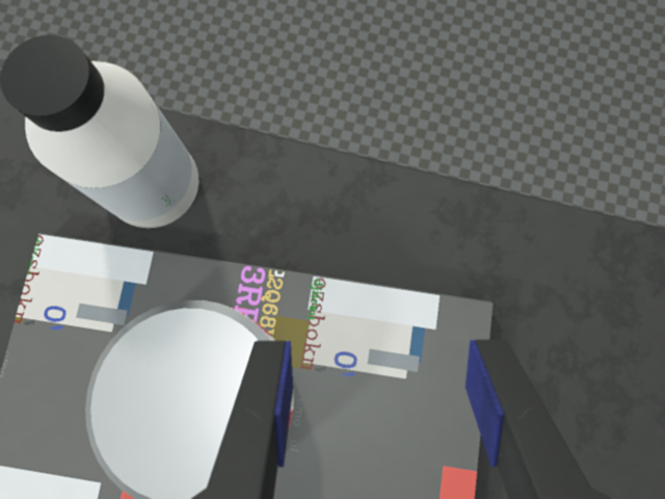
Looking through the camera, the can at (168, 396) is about 22.8 centimetres away.
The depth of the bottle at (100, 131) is 20.4 centimetres.
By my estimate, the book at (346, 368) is 26.4 centimetres from the camera.
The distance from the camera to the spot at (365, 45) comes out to 128.4 centimetres.
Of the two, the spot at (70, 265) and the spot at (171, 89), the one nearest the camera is the spot at (70, 265).
